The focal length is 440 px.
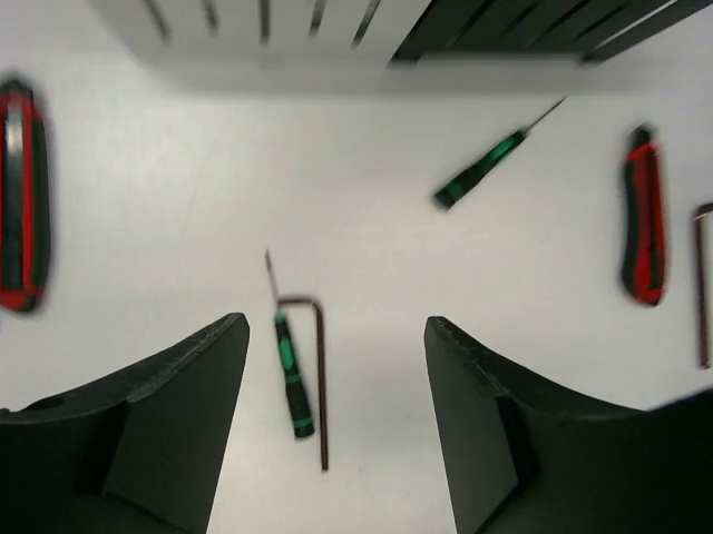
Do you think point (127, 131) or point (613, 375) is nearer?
point (127, 131)

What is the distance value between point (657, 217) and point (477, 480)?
385 millimetres

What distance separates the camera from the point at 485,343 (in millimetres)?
374

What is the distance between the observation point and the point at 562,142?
37.3 cm

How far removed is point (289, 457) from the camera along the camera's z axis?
34.9cm

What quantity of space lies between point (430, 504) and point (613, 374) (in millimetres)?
206

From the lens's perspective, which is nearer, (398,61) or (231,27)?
(231,27)

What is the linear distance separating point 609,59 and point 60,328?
49.5 cm

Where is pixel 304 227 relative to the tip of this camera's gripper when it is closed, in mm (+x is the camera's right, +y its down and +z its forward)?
(-31, -53, 188)

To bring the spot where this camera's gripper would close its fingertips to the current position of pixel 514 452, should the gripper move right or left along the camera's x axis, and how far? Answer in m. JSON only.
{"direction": "right", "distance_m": 0.032}

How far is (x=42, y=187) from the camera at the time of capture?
0.964 ft

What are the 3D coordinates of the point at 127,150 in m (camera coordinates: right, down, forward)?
(-0.161, -0.089, 0.310)

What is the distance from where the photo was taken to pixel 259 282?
33.4cm

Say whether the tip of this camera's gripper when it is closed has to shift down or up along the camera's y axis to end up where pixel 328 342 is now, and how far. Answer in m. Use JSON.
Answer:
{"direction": "down", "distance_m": 0.037}

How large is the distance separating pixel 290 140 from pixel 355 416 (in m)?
0.23

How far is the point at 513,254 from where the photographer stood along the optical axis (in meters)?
0.37

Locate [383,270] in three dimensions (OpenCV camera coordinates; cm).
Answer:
(2.6, -0.3, 35.2)

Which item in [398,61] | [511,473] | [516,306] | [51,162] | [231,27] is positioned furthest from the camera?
[516,306]

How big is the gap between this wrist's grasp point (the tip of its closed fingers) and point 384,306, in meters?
0.21

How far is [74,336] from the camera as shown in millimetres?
312

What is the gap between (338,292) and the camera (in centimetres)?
34.6

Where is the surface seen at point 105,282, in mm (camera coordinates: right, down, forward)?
(-179, 6, 314)

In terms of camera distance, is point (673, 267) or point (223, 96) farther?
point (673, 267)

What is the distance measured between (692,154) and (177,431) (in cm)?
48.9

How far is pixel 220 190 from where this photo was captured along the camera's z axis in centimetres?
32.4

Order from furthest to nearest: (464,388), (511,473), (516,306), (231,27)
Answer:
(516,306) > (231,27) > (464,388) > (511,473)

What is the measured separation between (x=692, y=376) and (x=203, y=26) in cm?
51.4
